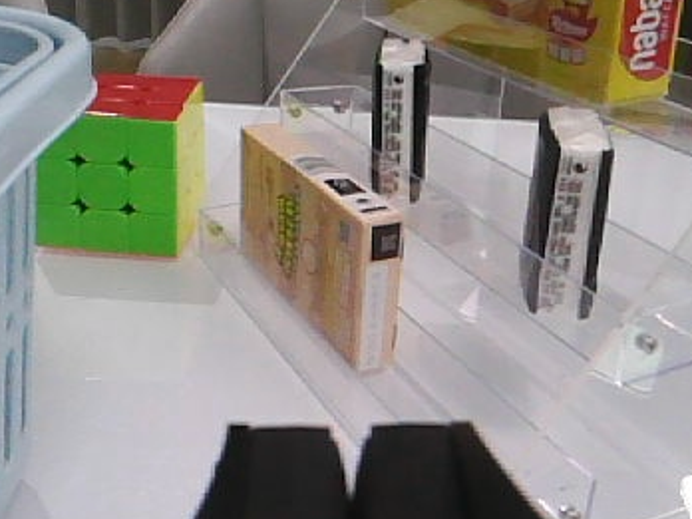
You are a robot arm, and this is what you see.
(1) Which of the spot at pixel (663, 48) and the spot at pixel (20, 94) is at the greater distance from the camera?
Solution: the spot at pixel (663, 48)
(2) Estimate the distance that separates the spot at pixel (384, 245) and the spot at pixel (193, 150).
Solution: approximately 20.1 centimeters
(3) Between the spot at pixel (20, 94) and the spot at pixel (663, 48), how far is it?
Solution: approximately 28.8 centimeters
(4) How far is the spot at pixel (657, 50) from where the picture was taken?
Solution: approximately 43.6 centimeters
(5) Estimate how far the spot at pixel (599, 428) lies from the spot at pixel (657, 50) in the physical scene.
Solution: approximately 17.8 centimeters
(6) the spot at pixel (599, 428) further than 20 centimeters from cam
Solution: yes
